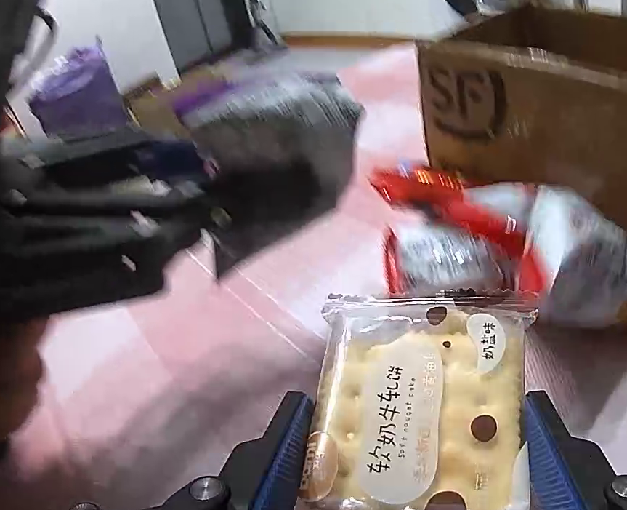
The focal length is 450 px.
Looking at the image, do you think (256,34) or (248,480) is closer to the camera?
(248,480)

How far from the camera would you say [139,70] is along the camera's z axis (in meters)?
1.740

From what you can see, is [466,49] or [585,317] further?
[466,49]

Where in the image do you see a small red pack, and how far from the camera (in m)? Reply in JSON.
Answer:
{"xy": [423, 182], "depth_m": 0.268}

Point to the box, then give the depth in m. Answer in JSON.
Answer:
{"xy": [599, 130], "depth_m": 0.205}

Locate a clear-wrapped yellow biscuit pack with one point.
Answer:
(423, 422)

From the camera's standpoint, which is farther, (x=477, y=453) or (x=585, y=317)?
(x=585, y=317)

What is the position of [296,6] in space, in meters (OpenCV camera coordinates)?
(-0.197, -1.678, 2.708)

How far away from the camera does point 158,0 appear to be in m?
2.394

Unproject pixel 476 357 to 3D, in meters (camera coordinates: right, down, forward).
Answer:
(0.042, 0.027, 0.108)

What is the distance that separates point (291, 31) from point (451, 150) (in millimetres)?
3032

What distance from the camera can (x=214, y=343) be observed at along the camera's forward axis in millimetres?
286

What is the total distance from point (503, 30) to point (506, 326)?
339mm

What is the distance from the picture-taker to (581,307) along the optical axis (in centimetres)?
17.2

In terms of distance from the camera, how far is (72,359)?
0.318 m

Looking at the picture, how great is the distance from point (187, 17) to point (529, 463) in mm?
3111

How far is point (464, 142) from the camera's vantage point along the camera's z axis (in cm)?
29.3

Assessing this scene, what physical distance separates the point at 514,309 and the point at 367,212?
9.77 inches

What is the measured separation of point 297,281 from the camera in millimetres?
305

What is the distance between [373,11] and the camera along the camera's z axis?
2300 millimetres
